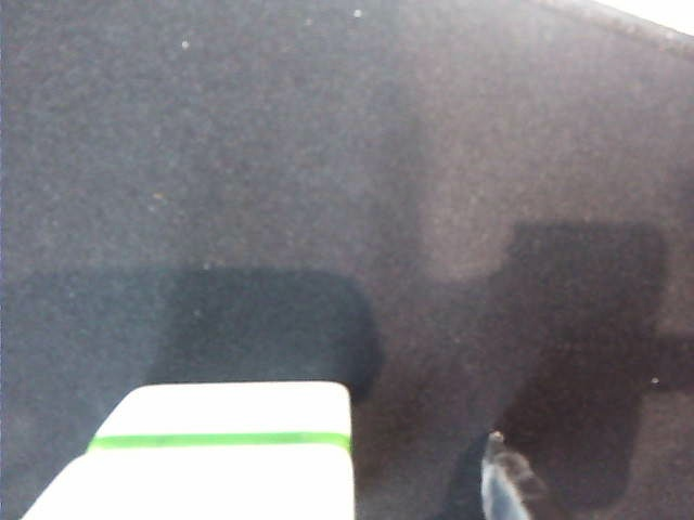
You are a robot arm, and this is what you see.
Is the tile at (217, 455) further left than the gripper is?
Yes

